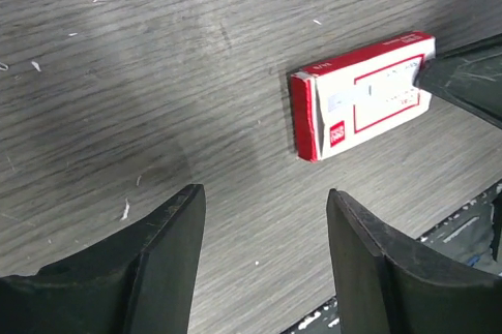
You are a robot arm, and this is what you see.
Prompt: Is the gap between the fingertips and the red label at (337, 133) smaller than 24mm? True or false?
Response: false

Prompt: if the hand moves 94mm straight ahead, does it still fall short of the small box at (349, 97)
True or false?
Response: false

Prompt: Left or right of the claw is the small box?
Response: right

